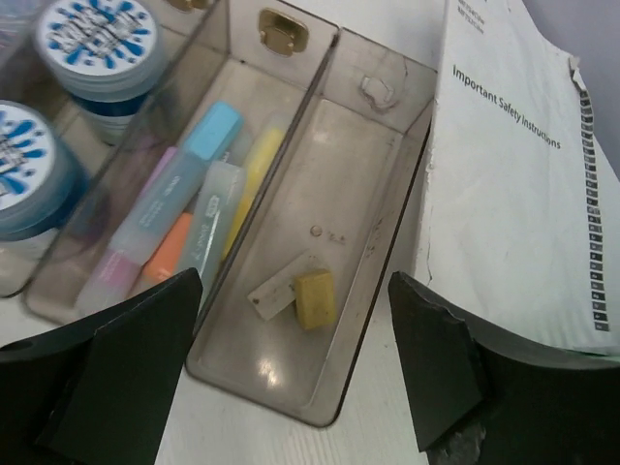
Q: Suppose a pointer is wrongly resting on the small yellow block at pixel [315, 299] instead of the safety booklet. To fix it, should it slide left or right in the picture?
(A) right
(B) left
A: A
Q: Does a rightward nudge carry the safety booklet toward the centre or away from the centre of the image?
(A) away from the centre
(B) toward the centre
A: A
